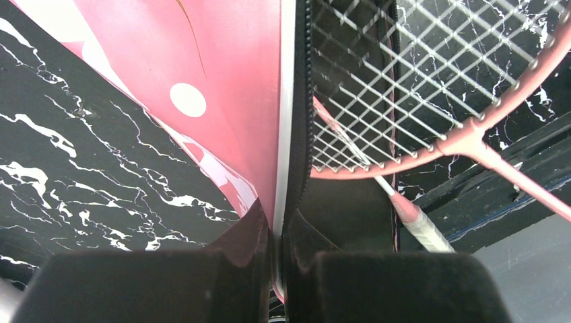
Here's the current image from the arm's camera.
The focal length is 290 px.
The picture puts the spot at (418, 53) at a depth of 24.5 cm.
Out of the spot at (90, 180) and the spot at (43, 87), closest to the camera is the spot at (43, 87).
The straight-line distance between the spot at (43, 87) and the spot at (384, 54) is 27.6 cm.
Along the camera's viewing axis, the spot at (444, 193) is 34.2 cm out.
